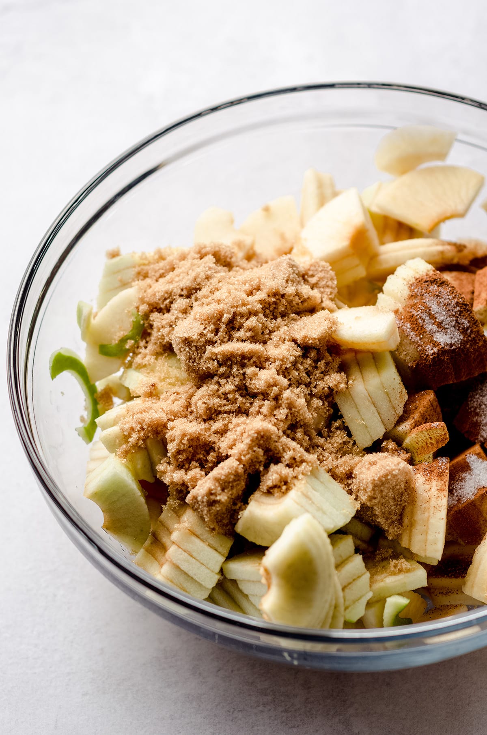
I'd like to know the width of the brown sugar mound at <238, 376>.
Maybe 119 millimetres.
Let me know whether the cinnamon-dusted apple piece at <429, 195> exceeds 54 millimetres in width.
no
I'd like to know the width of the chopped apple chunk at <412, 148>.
The chopped apple chunk at <412, 148>: about 21 millimetres.
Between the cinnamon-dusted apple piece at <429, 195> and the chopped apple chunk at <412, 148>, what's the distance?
Close to 29 millimetres.
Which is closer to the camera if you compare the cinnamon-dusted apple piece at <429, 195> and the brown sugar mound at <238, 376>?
Going with the brown sugar mound.
